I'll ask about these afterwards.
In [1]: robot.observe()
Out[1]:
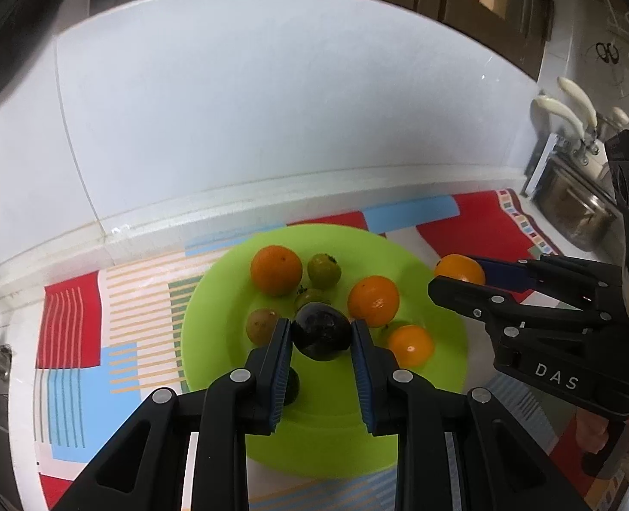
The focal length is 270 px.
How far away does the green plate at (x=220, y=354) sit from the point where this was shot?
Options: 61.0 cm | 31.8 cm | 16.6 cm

16.6 cm

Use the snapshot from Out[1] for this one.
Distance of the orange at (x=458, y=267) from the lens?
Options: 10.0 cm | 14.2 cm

14.2 cm

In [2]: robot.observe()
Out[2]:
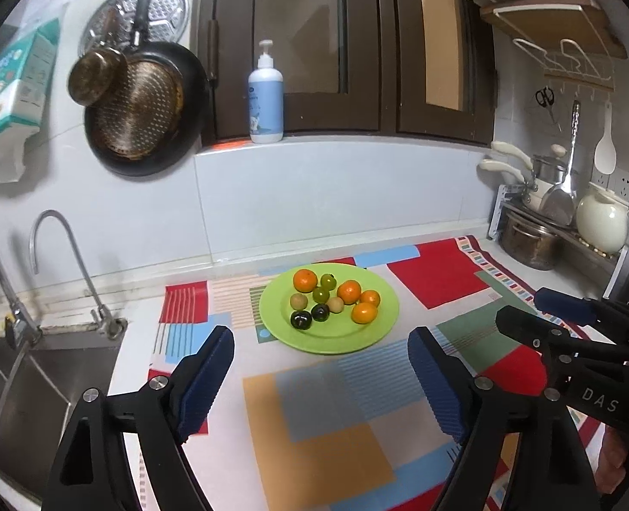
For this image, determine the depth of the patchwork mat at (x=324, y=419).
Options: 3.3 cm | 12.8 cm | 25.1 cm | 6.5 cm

25.1 cm

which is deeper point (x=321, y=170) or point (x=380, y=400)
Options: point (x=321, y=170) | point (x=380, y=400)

point (x=321, y=170)

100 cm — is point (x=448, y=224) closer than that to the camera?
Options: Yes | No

Yes

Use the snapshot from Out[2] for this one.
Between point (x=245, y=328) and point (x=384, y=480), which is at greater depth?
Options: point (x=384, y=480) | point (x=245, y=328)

point (x=245, y=328)

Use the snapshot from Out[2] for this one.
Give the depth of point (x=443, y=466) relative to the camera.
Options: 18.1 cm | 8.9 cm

18.1 cm

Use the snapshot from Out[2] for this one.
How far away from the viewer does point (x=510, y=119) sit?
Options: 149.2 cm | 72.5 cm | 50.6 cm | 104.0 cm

50.6 cm

